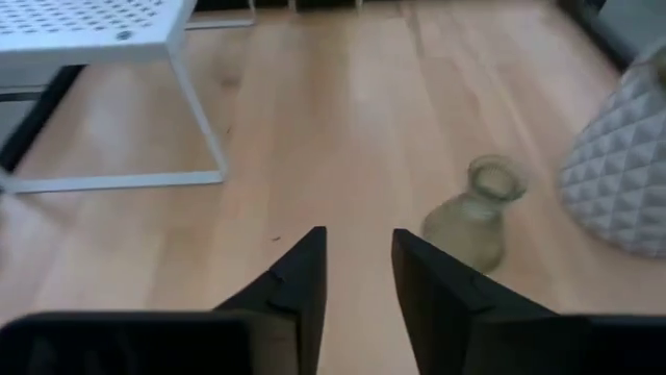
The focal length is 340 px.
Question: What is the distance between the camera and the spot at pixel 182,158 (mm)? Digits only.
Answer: 363

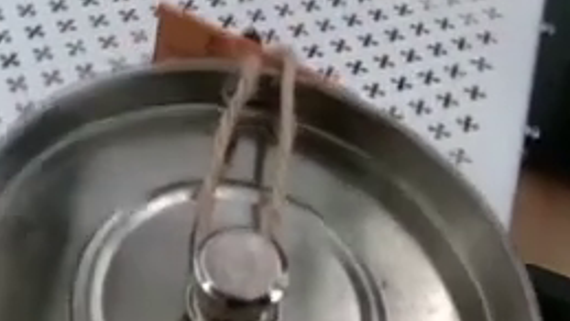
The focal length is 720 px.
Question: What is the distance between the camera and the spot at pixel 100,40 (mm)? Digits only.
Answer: 234

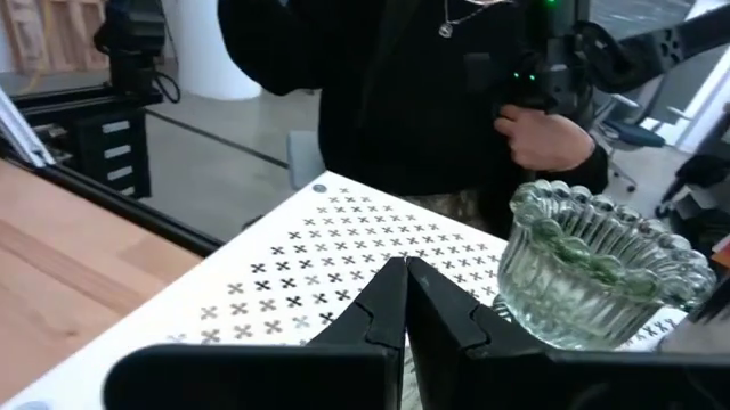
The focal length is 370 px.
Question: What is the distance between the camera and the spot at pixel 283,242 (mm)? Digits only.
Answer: 203

